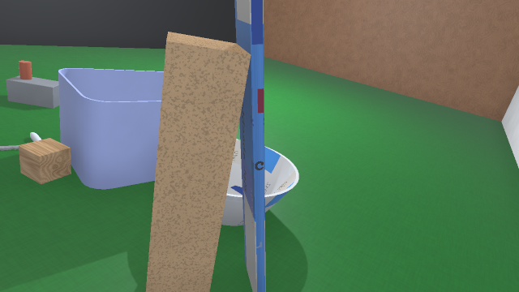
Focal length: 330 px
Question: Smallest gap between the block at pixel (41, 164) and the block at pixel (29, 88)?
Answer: 0.18 m.

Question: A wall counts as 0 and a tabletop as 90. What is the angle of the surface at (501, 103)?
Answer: 0 deg.

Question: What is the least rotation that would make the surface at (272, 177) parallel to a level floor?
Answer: 60 deg.

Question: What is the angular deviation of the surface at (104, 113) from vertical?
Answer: 0 deg.

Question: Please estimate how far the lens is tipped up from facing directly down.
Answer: 69 deg.

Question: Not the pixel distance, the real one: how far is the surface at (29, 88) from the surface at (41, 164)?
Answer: 0.23 m.

